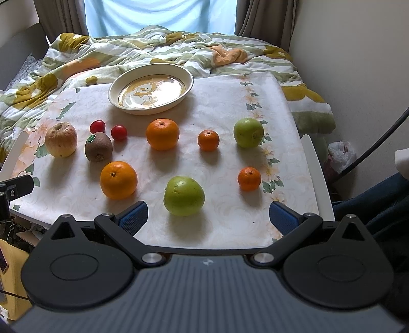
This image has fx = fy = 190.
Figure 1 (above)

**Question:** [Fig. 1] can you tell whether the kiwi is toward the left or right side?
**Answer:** Left

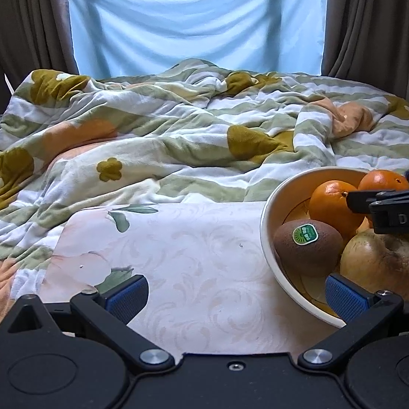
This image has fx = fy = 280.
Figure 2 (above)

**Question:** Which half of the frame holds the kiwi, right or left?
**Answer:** Right

